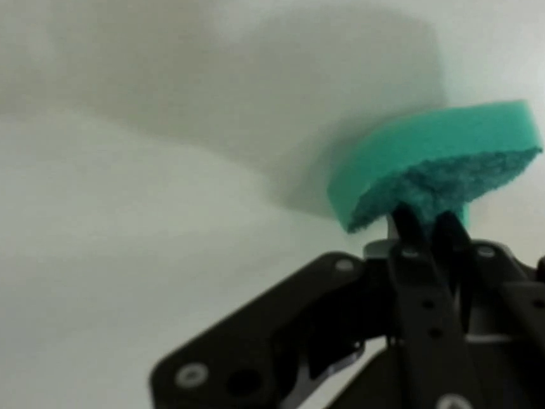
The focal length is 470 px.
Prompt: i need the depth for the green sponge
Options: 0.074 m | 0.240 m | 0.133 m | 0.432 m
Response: 0.133 m

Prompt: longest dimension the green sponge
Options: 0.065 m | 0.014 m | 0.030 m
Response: 0.065 m

